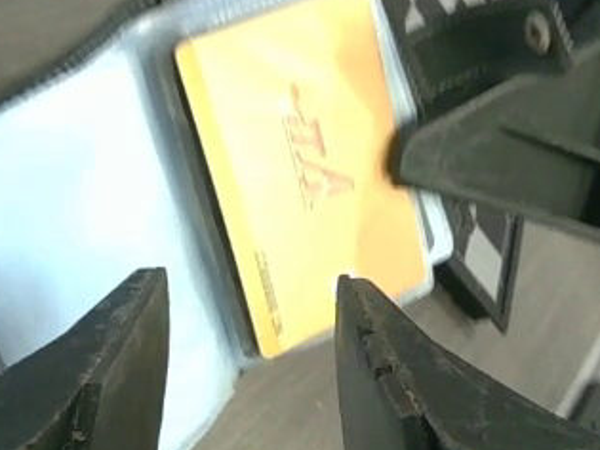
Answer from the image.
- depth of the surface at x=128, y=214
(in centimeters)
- 17.6 cm
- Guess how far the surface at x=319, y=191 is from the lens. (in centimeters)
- 20.8 cm
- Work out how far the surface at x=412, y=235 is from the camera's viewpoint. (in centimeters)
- 22.7 cm
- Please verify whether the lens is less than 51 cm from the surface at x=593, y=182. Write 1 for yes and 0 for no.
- 1
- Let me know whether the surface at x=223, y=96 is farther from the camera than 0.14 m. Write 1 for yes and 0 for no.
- 1
